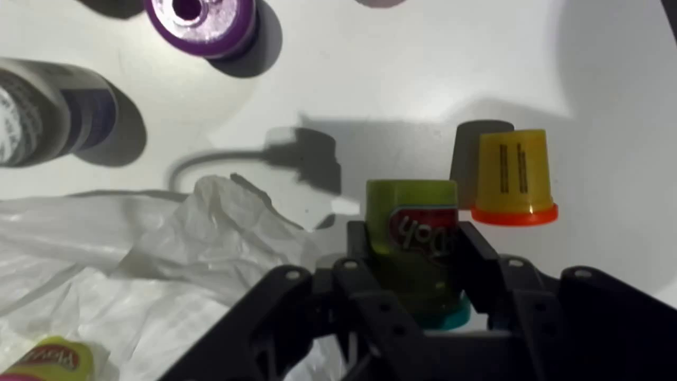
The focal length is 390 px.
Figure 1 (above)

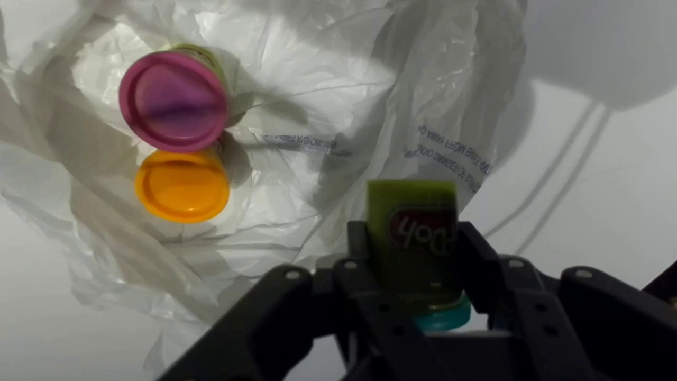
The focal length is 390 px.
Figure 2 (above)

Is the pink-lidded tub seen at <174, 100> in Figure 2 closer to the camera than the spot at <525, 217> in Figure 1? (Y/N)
Y
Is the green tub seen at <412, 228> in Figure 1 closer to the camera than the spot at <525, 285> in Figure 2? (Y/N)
N
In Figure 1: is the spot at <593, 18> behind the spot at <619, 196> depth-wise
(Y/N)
N
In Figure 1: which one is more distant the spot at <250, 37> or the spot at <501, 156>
spot at <501, 156>
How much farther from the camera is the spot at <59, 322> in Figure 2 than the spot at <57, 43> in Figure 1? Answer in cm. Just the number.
14.0
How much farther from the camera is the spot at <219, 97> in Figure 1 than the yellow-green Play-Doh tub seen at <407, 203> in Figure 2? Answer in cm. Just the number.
7.6
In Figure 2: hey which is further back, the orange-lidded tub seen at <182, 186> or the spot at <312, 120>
spot at <312, 120>
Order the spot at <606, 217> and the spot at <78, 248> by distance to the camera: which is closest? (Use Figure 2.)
spot at <78, 248>
